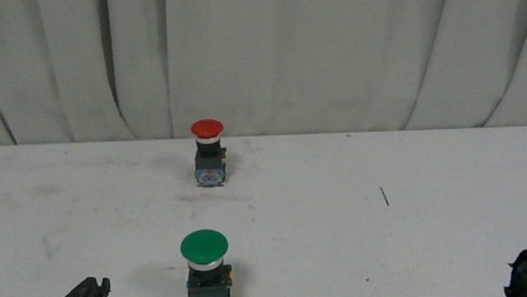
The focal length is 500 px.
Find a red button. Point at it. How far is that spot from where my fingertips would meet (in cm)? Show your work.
Where the fingertips would meet: at (287, 279), depth ≈ 10.0 cm
Red button: at (205, 129), depth ≈ 58.3 cm
Forward = object depth - fingertip depth = 58.3 - 10.0 = 48.3 cm
Right of the fingertips ≈ -5.7 cm
Down from the fingertips ≈ -6.7 cm
Straight-line distance = sqrt(forward^2 + right^2 + down^2) = sqrt(48.3^2 + (-5.7)^2 + (-6.7)^2) = 49.1 cm
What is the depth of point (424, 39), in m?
0.628
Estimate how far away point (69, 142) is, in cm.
71.6
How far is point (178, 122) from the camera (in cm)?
69.9
